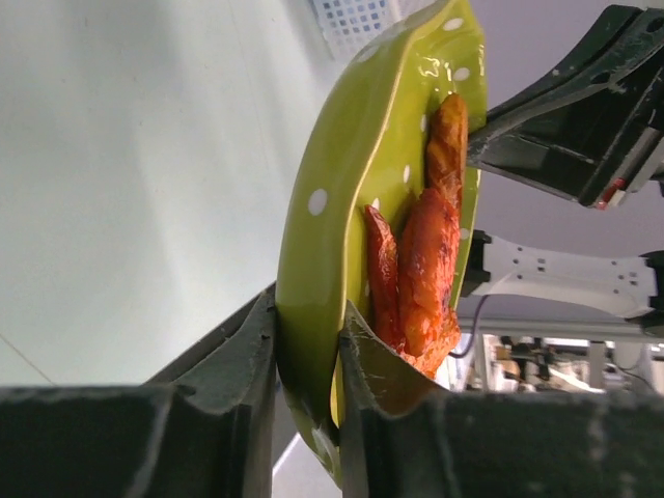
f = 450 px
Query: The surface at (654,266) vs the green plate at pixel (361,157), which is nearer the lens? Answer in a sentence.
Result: The green plate at pixel (361,157) is nearer.
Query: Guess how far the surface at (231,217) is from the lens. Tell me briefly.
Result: Around 367 millimeters.
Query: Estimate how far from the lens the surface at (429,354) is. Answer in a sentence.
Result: Its depth is about 184 millimeters.
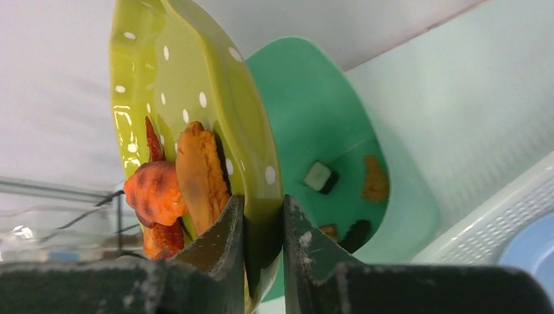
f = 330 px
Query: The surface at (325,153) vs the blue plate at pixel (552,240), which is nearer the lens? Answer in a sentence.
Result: The blue plate at pixel (552,240) is nearer.
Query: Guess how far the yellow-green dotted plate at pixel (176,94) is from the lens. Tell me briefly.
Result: Around 185 millimeters.
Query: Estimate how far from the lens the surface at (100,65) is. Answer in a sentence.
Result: Its depth is about 470 millimeters.
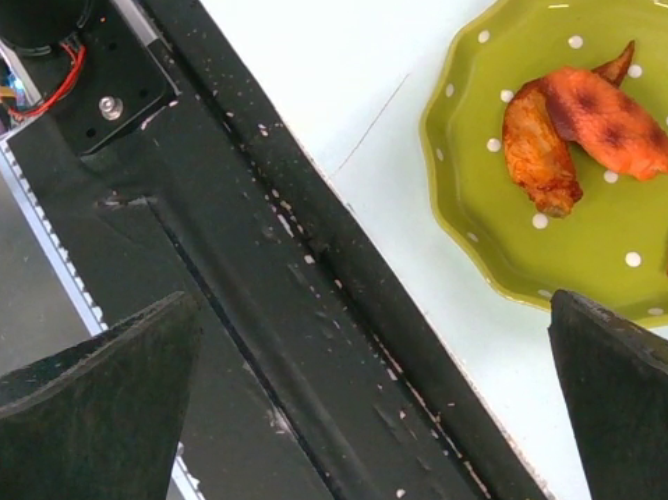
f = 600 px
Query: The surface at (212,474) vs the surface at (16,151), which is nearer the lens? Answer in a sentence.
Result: The surface at (212,474) is nearer.
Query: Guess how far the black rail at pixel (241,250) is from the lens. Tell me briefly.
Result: Around 342 millimeters.
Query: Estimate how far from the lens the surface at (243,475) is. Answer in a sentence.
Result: Its depth is about 317 millimeters.
